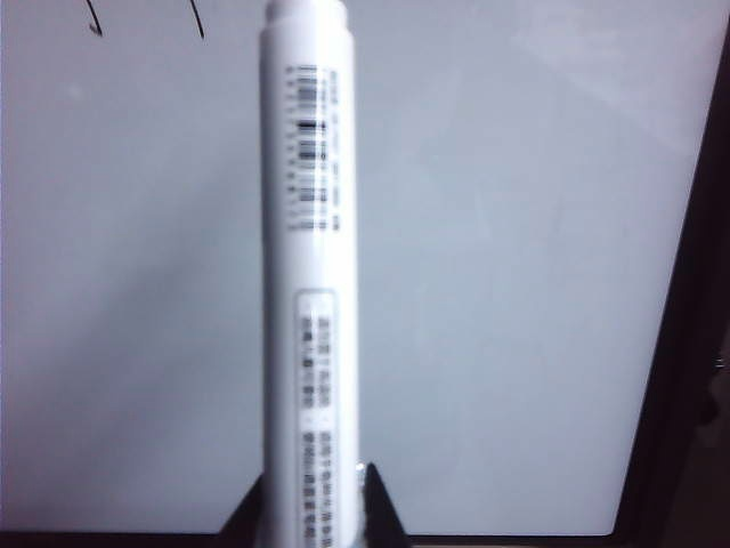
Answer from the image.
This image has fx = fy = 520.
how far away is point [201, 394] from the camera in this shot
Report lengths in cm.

44.4 cm

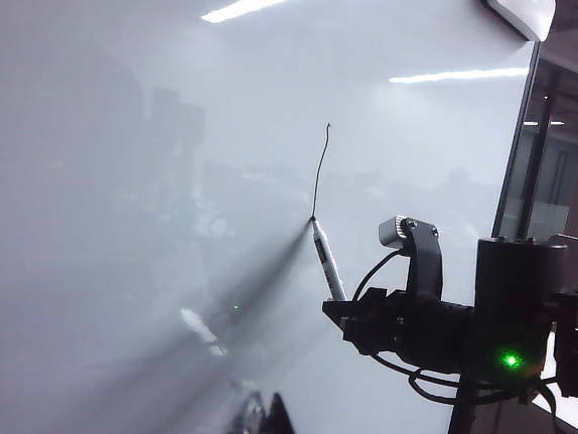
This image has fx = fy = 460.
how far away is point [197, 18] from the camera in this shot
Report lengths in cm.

37.5 cm

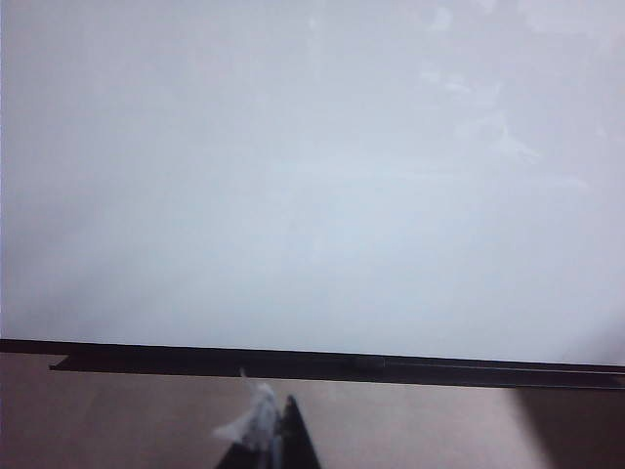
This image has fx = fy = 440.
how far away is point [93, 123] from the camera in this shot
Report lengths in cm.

36.7 cm

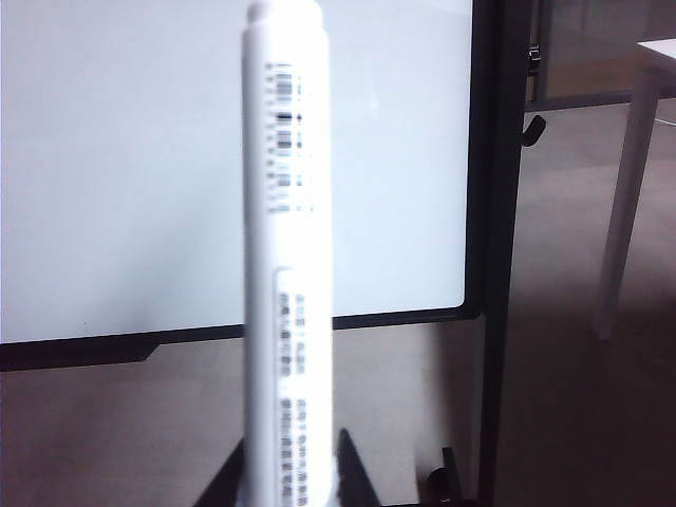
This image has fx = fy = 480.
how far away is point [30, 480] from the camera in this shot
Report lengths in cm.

120.6 cm

